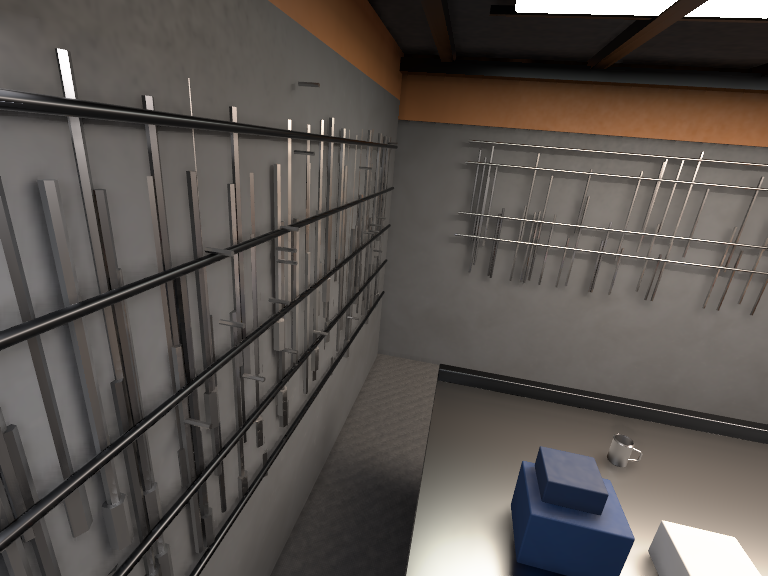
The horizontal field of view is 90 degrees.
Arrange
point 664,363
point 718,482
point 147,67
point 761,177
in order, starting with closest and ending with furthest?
point 147,67
point 718,482
point 761,177
point 664,363

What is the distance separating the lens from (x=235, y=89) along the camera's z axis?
109.8 centimetres

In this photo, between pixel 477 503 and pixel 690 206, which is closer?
pixel 477 503

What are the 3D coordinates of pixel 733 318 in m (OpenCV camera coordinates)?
(3.016, 0.263, 3.310)

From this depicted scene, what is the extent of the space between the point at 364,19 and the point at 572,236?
241.2 centimetres

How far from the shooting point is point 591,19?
2.108 metres

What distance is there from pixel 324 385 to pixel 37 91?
6.623ft

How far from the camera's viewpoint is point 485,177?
11.102 feet

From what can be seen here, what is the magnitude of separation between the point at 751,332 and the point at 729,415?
849 mm

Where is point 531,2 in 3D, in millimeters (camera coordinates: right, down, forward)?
(682, -1320, 1774)

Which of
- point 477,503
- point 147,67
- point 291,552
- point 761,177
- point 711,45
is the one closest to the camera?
point 147,67

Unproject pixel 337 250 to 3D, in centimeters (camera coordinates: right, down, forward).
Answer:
(-26.5, -21.3, 218.3)

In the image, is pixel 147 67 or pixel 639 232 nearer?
pixel 147 67

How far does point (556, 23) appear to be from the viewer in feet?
7.266

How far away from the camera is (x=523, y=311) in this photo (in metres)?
3.690

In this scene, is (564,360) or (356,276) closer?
(356,276)

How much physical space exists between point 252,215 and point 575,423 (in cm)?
183.8

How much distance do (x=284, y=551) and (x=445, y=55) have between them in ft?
11.091

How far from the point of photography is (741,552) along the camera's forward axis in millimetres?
1200

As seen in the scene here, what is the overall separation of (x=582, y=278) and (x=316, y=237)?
105.39 inches

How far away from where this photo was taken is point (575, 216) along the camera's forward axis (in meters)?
3.326

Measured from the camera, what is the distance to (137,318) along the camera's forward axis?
0.878m

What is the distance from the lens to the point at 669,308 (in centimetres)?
339.7
